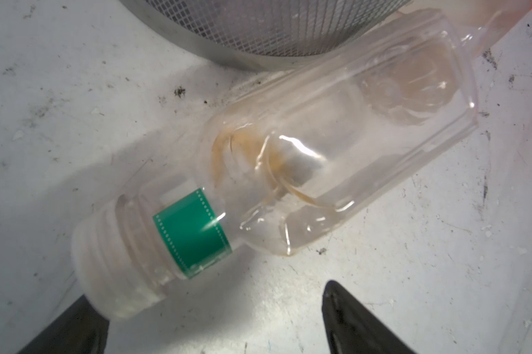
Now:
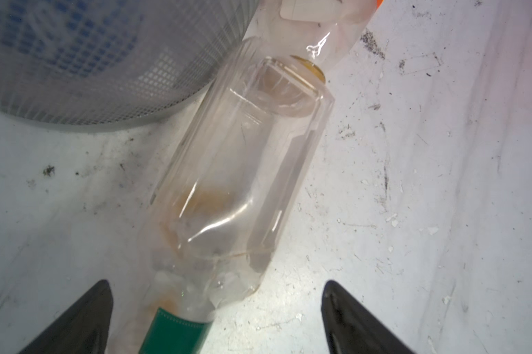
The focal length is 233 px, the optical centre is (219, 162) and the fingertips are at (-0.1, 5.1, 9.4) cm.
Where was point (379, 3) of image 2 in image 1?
out of view
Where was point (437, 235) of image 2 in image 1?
[525, 256]
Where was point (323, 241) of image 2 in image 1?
[421, 233]
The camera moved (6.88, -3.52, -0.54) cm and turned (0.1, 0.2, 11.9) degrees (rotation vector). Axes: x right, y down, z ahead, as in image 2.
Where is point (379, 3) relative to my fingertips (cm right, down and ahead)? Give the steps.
In image 1: out of view, so can't triangulate
Depth by eye ≈ 14.1 cm
Right of the camera ≈ 9.7 cm
Down from the camera ≈ -9.0 cm
Offset = (right, down, depth) - fingertips = (9.7, -9.0, 14.1) - (-0.1, 5.1, 9.4) = (9.8, -14.1, 4.7) cm
Between the fingers? no
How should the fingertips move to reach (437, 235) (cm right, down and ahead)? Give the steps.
In image 1: (525, 256)
Lens distortion: small
Without the rotation = (525, 256) rotated by (-0.1, -0.2, -11.9) degrees = (536, 191)
Parallax in x = 536 - 437 = 99 px
Pixels from centre = 536 - 219 = 317 px
Depth = (focal length * move right - pixels from centre * move ahead) / parallax = (233 * 6.88 - 317 * (-0.54)) / 99 = (1603.04 - (-171.18)) / 99 = 1774.22 / 99 = 17.9 cm
Right of the camera ≈ 16.8 cm
Down from the camera ≈ 5.3 cm
Offset = (right, down, depth) - fingertips = (16.8, 5.3, 17.9) - (-0.1, 5.1, 9.4) = (16.9, 0.2, 8.5) cm
Between the fingers? no
